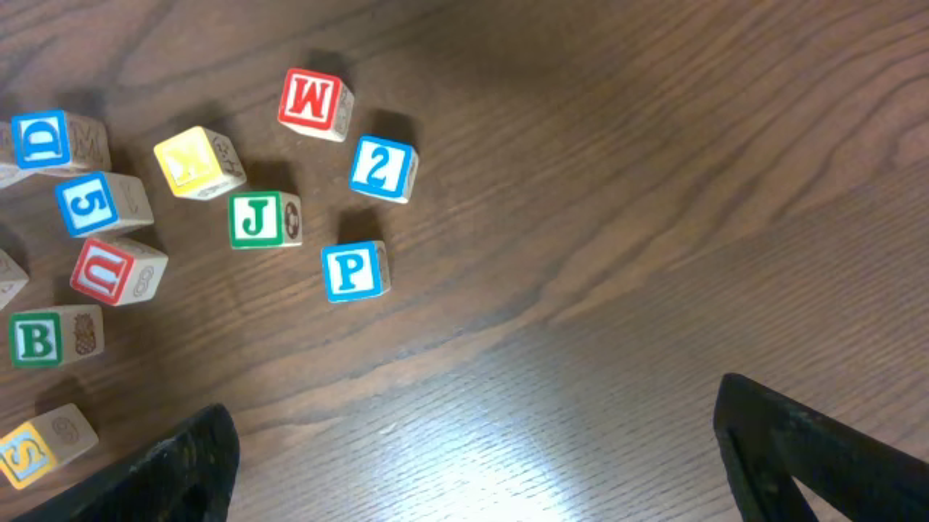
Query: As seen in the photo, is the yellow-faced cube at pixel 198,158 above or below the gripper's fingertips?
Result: In the photo, the yellow-faced cube at pixel 198,158 is above the gripper's fingertips.
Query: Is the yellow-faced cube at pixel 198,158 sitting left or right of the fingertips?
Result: Left, that's it.
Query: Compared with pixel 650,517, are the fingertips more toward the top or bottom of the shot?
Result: The fingertips are closer to the top edge than pixel 650,517.
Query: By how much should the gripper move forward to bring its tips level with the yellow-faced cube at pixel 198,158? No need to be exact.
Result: Around 18 cm to go.
